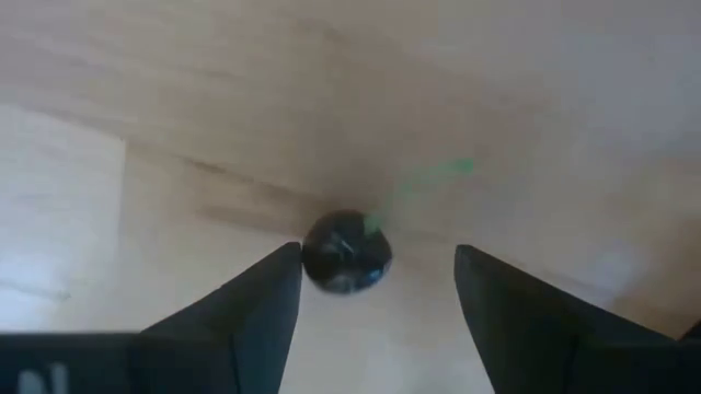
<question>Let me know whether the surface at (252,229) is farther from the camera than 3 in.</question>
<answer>Yes.</answer>
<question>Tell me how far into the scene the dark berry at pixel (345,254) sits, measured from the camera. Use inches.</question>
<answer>Around 3.8 in.</answer>
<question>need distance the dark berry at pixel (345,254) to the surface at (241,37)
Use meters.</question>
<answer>Around 0.063 m.</answer>
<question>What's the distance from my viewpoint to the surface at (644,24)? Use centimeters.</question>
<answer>Around 8.9 cm.</answer>
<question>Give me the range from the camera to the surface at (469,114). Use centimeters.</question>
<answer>Around 9.9 cm.</answer>
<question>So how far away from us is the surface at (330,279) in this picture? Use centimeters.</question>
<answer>Around 9.9 cm.</answer>
